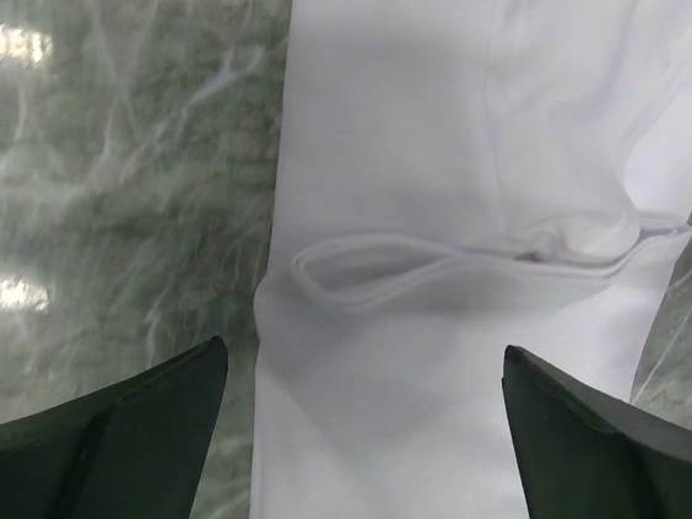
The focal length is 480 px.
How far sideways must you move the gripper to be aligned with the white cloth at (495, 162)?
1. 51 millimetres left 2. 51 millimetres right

2

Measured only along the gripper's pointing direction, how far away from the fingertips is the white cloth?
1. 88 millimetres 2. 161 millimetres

1

